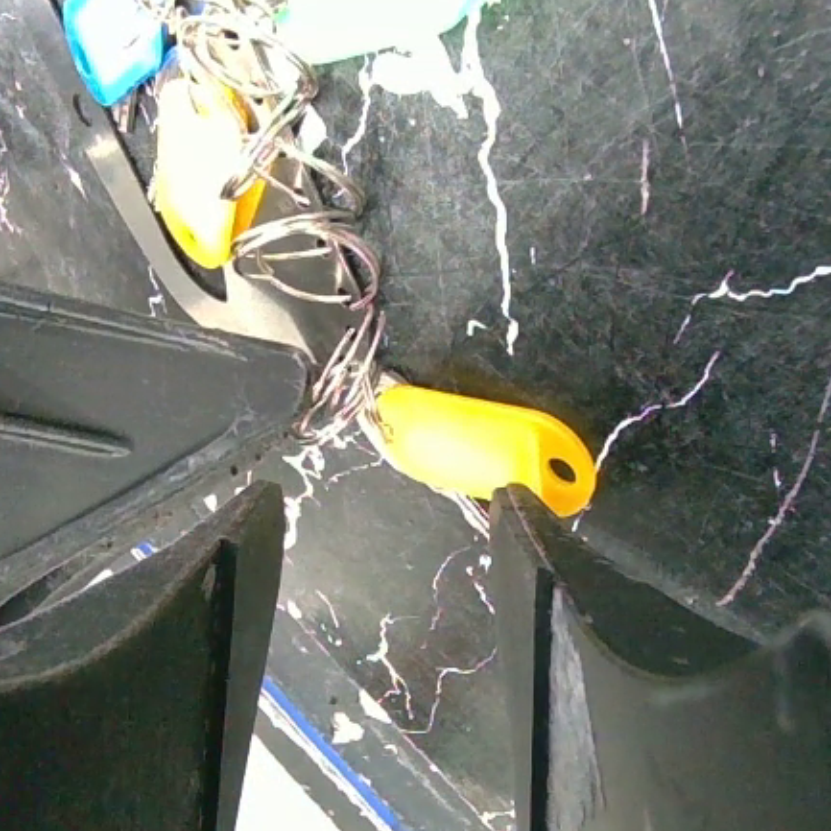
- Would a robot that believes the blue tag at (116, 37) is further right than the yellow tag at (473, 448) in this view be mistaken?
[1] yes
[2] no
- 1
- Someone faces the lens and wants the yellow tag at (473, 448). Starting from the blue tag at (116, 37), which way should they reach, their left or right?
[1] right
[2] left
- 2
